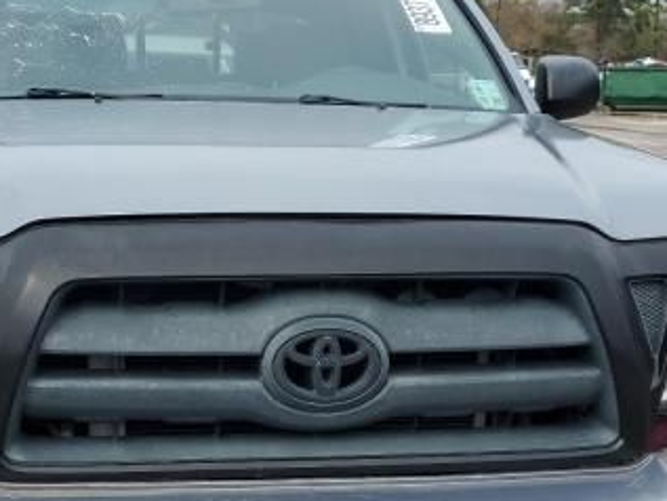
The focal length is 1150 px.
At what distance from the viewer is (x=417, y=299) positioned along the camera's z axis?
6.13ft

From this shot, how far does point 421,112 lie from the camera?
296cm

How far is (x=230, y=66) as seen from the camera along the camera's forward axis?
316 cm

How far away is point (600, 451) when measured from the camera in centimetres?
191

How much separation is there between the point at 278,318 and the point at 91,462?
37 cm

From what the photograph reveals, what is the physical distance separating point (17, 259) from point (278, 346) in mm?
419

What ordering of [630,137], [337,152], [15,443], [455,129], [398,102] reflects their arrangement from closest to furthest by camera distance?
[15,443] < [337,152] < [455,129] < [398,102] < [630,137]

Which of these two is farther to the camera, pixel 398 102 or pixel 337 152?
pixel 398 102

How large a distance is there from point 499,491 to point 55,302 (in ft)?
2.48

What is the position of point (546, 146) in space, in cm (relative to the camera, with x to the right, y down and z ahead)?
(44, -22, 248)

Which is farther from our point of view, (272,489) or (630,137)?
(630,137)

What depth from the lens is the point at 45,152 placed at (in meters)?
2.06

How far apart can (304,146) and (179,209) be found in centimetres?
50

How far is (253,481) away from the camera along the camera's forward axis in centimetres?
179

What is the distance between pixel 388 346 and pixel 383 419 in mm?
122

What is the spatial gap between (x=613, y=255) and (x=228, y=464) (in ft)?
2.37

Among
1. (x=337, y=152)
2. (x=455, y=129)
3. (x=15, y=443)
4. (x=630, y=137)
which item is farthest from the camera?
(x=630, y=137)

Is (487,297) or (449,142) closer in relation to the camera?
(487,297)

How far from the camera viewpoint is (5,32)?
3.13 m

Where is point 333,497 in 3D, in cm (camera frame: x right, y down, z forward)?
(0, 38, 177)

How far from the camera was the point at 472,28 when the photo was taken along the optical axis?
356 cm

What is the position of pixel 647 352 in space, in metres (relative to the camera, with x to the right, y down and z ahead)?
(0.52, 0.17, 1.94)

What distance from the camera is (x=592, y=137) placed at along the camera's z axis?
281 centimetres
